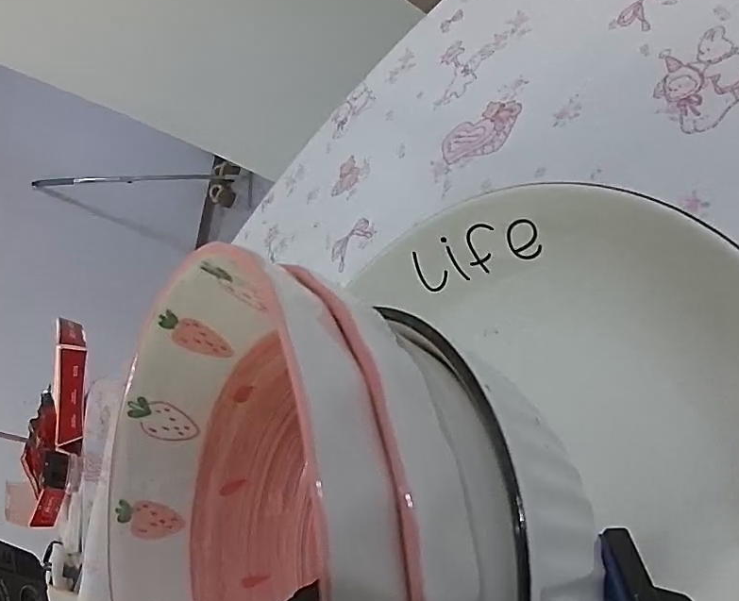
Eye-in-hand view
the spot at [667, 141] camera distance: 17.7 centimetres
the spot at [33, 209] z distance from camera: 254.0 centimetres
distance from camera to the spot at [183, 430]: 15.1 centimetres
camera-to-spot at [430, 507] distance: 7.7 centimetres
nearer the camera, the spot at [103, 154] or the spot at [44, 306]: the spot at [44, 306]
